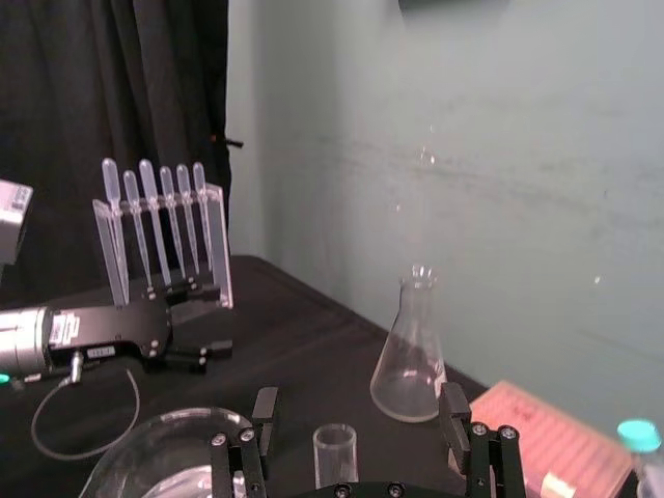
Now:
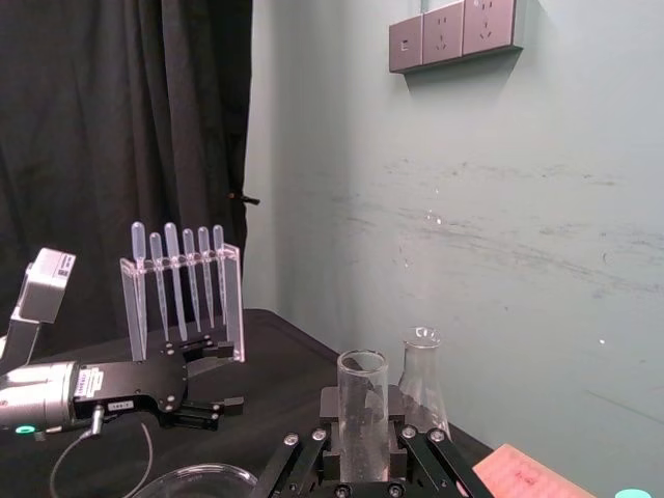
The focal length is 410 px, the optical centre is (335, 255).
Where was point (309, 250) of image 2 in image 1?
[297, 195]
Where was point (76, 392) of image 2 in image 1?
[51, 339]
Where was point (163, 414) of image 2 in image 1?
[147, 360]
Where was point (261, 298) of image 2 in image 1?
[249, 244]
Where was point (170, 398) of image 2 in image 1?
[154, 344]
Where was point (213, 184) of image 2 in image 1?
[192, 123]
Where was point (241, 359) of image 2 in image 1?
[229, 304]
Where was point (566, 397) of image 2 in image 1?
[557, 336]
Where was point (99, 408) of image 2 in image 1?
[77, 355]
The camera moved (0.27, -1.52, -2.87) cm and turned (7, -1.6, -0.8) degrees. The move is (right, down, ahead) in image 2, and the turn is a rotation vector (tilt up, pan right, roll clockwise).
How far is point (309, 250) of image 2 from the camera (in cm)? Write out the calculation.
Same point in image 1: (297, 195)
Lens distortion: small
With the camera's turn undone = (297, 195) rotated by (-7, 1.6, 0.8) degrees = (309, 245)
Parallax in y = 245 - 250 = -5 px, too small to triangulate
Depth ≈ 123.6 cm
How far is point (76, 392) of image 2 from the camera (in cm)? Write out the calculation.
Same point in image 1: (51, 339)
Lens distortion: small
With the camera's turn undone = (51, 339) rotated by (-7, 1.6, 0.8) degrees = (57, 387)
Parallax in x = 57 - 76 = -19 px
Pixels from centre = 57 - 335 = -278 px
Depth = (focal length × move right - pixels from centre × move ahead) / parallax = (410 × 0.27 - (-278) × (-2.87)) / (-19) = (110.7 - 797.86) / (-19) = -687.16 / (-19) = 36.2 cm
